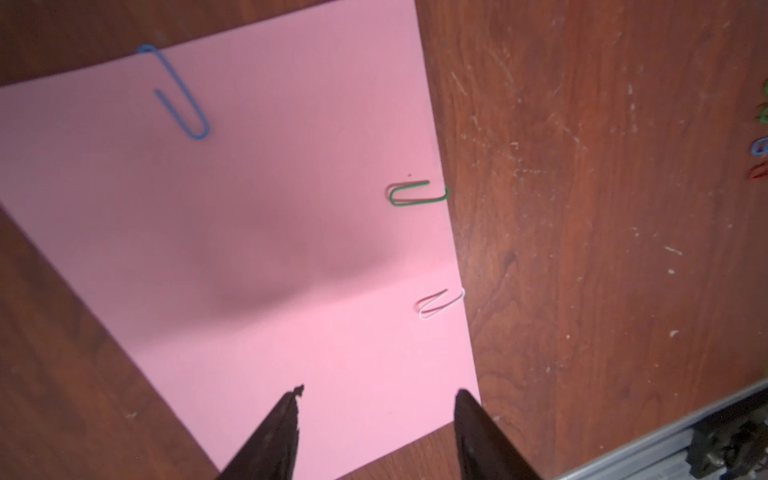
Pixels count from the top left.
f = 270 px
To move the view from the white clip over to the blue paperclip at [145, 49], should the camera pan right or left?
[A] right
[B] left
B
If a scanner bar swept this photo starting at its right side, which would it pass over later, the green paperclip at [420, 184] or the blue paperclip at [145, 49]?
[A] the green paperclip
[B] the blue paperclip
B
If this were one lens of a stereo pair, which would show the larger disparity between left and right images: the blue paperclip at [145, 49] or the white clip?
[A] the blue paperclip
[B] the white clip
A
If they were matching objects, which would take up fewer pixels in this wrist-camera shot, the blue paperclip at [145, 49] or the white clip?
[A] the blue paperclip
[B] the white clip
B
